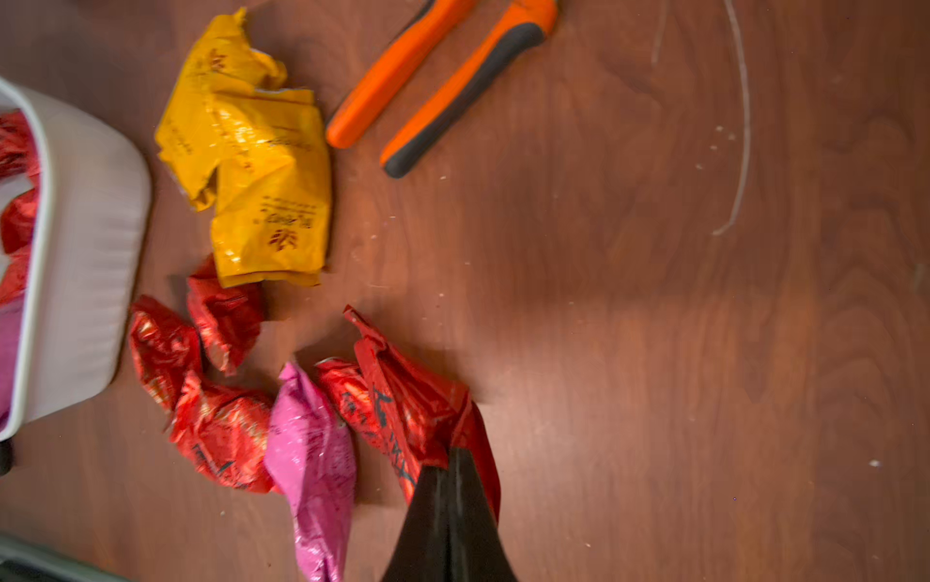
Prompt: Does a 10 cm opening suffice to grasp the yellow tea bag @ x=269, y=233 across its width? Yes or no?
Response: yes

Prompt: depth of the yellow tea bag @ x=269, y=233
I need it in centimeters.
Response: approx. 17.5 cm

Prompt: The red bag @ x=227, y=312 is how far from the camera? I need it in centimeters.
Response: approx. 19.2 cm

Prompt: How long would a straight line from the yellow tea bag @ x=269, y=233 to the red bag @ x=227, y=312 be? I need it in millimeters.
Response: approx. 55 mm

